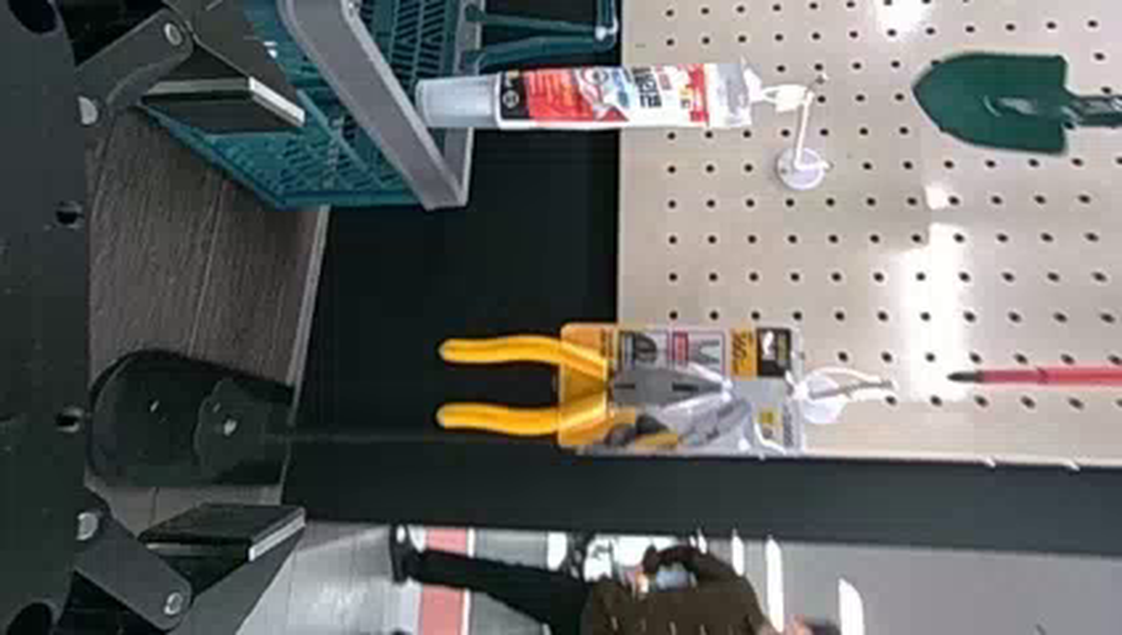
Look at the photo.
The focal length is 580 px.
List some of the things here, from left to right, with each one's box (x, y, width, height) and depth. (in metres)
teal plastic basket: [151, 0, 309, 209], 0.397 m
white glue tube: [415, 64, 350, 66], 0.352 m
pliers with yellow handles: [437, 336, 288, 101], 0.306 m
beige pegboard: [619, 0, 503, 466], 0.404 m
red screwdriver: [947, 365, 175, 21], 0.295 m

